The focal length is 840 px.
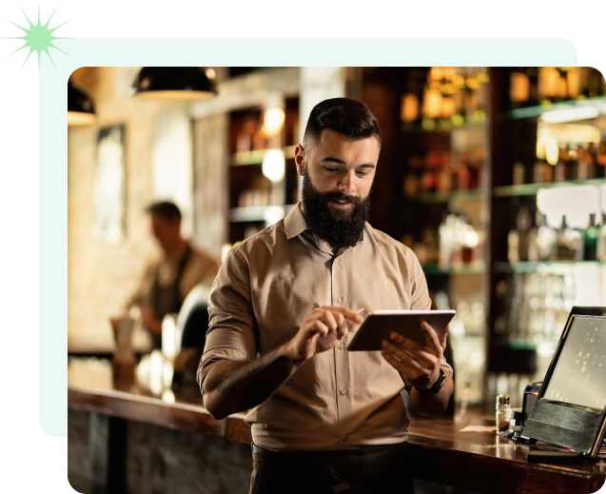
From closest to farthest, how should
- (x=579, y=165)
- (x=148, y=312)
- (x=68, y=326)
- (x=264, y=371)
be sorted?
(x=264, y=371), (x=579, y=165), (x=148, y=312), (x=68, y=326)

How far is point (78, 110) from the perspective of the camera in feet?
15.6

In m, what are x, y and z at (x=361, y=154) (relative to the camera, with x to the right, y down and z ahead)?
(0.14, -0.22, 1.98)

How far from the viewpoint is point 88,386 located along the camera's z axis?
385cm

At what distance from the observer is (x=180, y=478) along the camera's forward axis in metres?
3.33

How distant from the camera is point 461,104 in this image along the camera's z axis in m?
5.26

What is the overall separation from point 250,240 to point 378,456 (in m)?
0.60

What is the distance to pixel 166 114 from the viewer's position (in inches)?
311

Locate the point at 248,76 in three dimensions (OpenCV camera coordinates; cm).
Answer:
(-44, -139, 684)

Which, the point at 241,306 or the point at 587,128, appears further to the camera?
the point at 587,128

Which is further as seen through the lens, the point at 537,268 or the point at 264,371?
the point at 537,268

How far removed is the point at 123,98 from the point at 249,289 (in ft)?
22.8

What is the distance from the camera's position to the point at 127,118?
849 centimetres

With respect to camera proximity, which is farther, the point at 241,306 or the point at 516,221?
the point at 516,221

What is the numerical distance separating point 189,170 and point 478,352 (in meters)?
3.47

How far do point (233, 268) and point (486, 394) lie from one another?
3301 mm

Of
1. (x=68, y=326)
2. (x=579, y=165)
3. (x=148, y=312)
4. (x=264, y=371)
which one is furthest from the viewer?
(x=68, y=326)

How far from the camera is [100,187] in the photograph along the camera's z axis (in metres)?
8.76

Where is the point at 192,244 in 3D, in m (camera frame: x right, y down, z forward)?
(-0.98, -0.03, 7.46)

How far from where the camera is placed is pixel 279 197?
6.55 metres

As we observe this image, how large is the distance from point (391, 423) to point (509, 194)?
10.4 ft

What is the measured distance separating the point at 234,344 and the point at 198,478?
1.45m

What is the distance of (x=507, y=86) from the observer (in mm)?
4922
